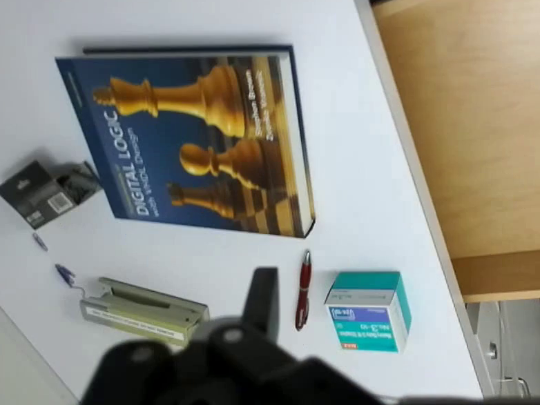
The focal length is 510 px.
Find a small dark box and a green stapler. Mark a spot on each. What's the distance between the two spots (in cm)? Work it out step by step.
Small dark box: pixel (38, 194), depth ≈ 63.4 cm
Green stapler: pixel (146, 315), depth ≈ 69.1 cm
Gap across the image ≈ 19.9 cm
Depth gap = 69.1 − 63.4 = 5.7 cm
Straight-line distance = √(gap across the image² + depth gap²) = √(19.9² + 5.7²) = 20.7 cm
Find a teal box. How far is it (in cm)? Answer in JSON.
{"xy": [367, 310], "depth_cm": 53.7}
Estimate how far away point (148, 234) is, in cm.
66.6
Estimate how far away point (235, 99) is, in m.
0.472
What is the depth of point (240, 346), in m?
0.111
